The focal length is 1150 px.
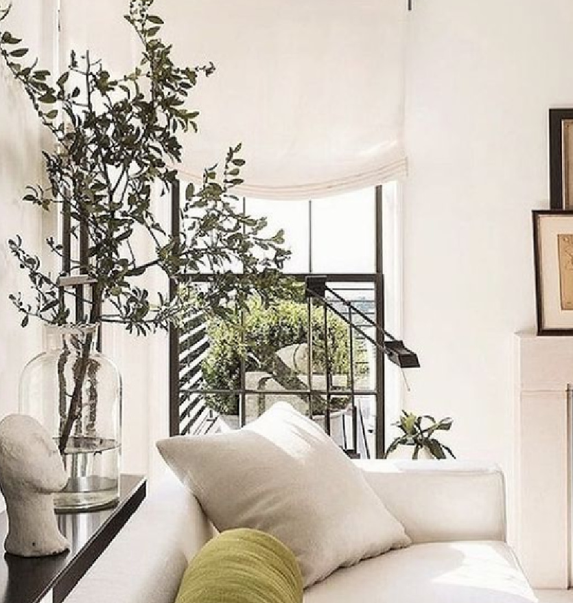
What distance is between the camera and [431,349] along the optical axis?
4880 mm

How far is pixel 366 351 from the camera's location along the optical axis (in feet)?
16.5

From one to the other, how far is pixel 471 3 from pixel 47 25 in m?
2.05

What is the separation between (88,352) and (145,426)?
2.05 m

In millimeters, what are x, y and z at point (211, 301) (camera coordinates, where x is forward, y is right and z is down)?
(3382, -221, 1)

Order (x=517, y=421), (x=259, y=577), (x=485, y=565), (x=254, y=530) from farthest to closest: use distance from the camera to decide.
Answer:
(x=517, y=421) > (x=485, y=565) > (x=254, y=530) > (x=259, y=577)

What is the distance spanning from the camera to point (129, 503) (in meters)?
3.03

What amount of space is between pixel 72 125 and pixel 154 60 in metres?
0.47

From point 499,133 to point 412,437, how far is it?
1.52 m

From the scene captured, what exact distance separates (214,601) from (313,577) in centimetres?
111

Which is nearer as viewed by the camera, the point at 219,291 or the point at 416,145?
the point at 219,291

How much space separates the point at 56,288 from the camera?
3.49 metres

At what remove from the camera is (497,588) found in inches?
111

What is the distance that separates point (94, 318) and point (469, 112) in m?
2.32

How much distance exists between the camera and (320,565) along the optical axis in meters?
2.87

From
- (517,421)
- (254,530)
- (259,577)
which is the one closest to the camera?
(259,577)

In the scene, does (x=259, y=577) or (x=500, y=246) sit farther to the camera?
(x=500, y=246)

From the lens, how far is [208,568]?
2019 millimetres

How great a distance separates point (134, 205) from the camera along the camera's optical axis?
10.7 feet

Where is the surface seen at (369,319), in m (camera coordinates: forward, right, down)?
(4.56, 0.33, 0.07)

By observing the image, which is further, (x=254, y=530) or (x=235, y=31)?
(x=235, y=31)

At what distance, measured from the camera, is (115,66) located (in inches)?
165

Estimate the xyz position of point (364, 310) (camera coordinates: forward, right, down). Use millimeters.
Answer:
(5010, 338, 37)
